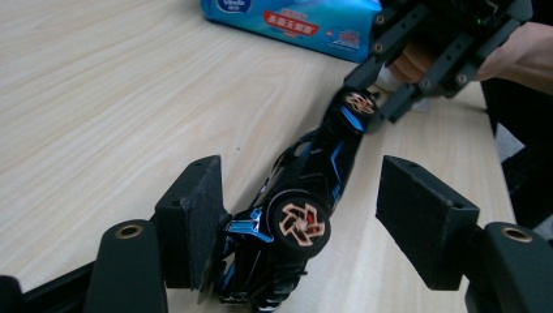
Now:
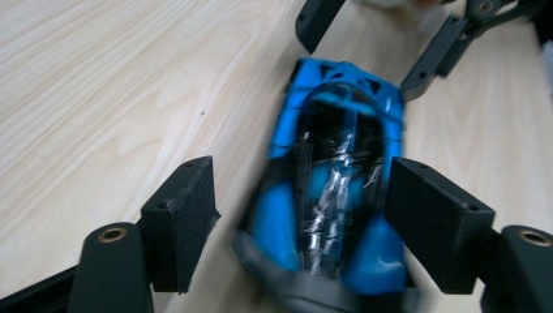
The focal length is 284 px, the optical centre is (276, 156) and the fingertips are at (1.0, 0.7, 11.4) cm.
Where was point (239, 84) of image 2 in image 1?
[267, 128]
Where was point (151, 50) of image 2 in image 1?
[195, 87]
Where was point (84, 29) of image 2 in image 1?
[136, 61]
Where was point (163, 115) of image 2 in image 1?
[206, 145]
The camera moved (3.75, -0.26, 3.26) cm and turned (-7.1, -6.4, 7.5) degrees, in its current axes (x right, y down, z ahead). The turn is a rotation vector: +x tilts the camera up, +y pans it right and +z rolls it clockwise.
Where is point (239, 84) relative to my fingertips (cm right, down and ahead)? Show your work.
In image 1: (267, 128)
Lens distortion: small
Without the rotation = (267, 128) rotated by (7.1, 6.4, -7.5) degrees = (293, 91)
Disparity in x = 293 − 239 = 54 px
Pixels from centre = 293 − 276 = 17 px
Depth = (focal length × move right − pixels from centre × move ahead) / disparity = (284 × 3.75 − 17 × 3.26) / 54 = (1065 − 55.42) / 54 = 1009.58 / 54 = 18.7 cm
Right of the camera = (x − centre x) × depth / focal length = (239 − 276) × 18.7 / 284 = -2.4 cm
Down from the camera = (y − centre y) × depth / focal length = (84 − 156) × 18.7 / 284 = -4.7 cm
From the fingertips = (right, down, depth) − fingertips = (-2.4, -4.7, 18.7) − (1.0, 0.7, 11.4) = (-3.4, -5.4, 7.3) cm
Between the fingers? no
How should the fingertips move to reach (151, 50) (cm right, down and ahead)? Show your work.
In image 1: (195, 87)
Lens distortion: small
Without the rotation = (195, 87) rotated by (7.1, 6.4, -7.5) degrees = (215, 60)
Disparity in x = 215 − 151 = 64 px
Pixels from centre = 215 − 276 = -61 px
Depth = (focal length × move right − pixels from centre × move ahead) / disparity = (284 × 3.75 − (-61) × 3.26) / 64 = (1065 − (-198.86)) / 64 = 1263.86 / 64 = 19.7 cm
Right of the camera ≈ -8.7 cm
Down from the camera ≈ -7.5 cm
From the fingertips = (right, down, depth) − fingertips = (-8.7, -7.5, 19.7) − (1.0, 0.7, 11.4) = (-9.7, -8.2, 8.3) cm
Between the fingers? no
